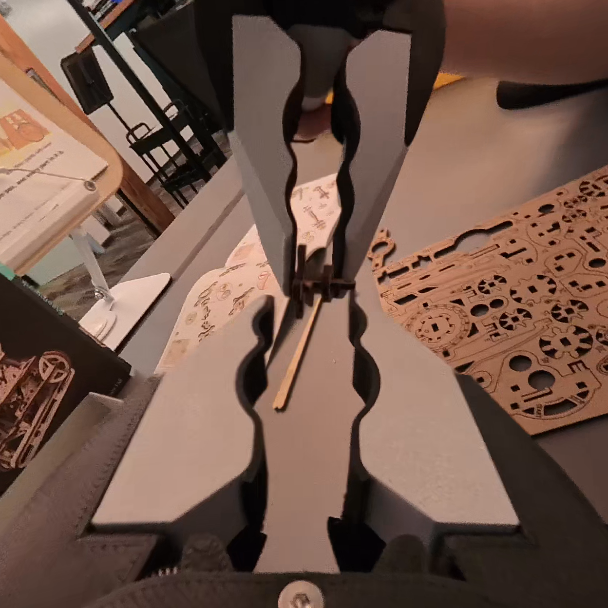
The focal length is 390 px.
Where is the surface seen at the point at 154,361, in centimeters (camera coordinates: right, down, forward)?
(-14.6, 6.0, 39.4)

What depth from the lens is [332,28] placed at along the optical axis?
169mm

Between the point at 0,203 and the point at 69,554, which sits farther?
the point at 0,203

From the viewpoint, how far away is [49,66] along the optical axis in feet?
14.497

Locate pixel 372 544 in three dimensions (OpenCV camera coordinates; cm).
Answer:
(3.2, 10.9, 16.8)

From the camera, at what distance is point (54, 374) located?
338 mm

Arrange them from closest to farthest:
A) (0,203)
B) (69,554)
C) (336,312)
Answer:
(69,554), (336,312), (0,203)

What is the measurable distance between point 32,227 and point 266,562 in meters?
0.375

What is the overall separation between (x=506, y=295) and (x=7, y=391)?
0.367 meters

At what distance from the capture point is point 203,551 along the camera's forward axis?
2.24 inches

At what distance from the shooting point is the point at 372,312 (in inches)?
4.68

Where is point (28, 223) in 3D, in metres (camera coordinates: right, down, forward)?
(-0.270, -0.077, 0.404)

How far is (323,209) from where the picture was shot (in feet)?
1.456

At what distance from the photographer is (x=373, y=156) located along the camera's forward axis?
0.154 m

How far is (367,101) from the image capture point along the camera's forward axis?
15.5cm

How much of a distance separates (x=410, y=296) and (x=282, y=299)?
10.7cm

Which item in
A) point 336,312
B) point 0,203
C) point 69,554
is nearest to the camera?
point 69,554

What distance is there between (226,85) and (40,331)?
0.283 meters

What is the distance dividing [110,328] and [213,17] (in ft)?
1.408

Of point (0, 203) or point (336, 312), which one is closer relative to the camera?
point (336, 312)

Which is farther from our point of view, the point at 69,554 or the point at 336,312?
the point at 336,312

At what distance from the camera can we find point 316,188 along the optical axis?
1.636 ft

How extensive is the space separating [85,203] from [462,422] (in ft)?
1.519
